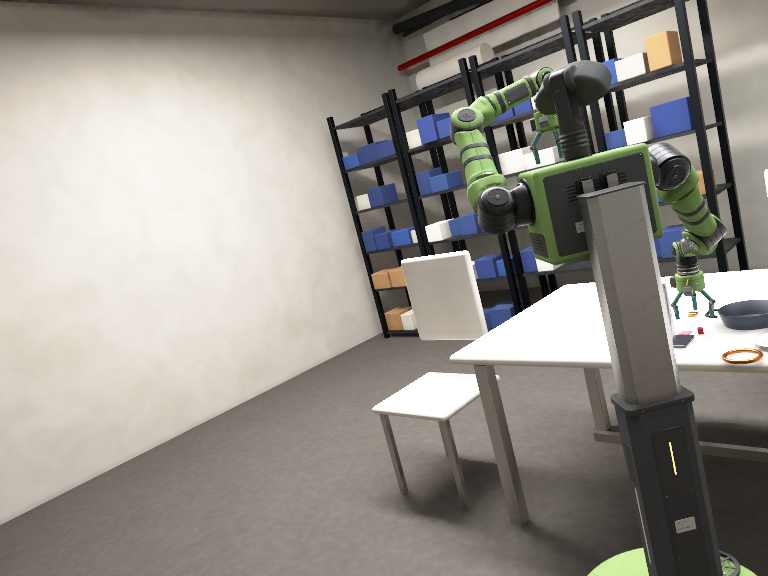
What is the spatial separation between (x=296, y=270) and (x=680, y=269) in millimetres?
4266

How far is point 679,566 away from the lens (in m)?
1.35

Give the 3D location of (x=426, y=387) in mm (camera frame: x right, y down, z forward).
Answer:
(215, 503, 2944)

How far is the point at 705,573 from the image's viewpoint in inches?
53.37

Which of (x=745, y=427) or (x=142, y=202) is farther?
(x=142, y=202)

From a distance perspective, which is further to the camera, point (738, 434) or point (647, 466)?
point (738, 434)

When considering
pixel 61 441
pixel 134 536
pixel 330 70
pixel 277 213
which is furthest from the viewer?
pixel 330 70

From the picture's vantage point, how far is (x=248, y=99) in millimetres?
5490

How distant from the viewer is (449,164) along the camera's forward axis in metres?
7.09

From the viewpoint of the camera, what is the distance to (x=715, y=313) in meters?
2.05

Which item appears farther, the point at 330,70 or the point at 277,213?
the point at 330,70

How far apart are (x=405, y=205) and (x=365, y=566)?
196.51 inches

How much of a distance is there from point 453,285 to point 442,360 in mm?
2182

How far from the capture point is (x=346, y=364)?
559.1cm

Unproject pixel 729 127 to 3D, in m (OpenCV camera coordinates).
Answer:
(2.984, -1.386, 5.024)

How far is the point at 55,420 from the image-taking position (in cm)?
416.3

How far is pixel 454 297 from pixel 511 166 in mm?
2224

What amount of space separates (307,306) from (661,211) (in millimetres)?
3561

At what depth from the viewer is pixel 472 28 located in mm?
6150

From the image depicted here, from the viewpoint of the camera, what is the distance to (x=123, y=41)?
4.70 m

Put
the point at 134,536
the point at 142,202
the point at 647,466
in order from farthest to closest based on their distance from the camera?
the point at 142,202, the point at 134,536, the point at 647,466

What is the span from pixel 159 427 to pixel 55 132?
7.825 feet

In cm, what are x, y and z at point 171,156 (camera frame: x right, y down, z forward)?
(-179.5, -111.1, 491.4)
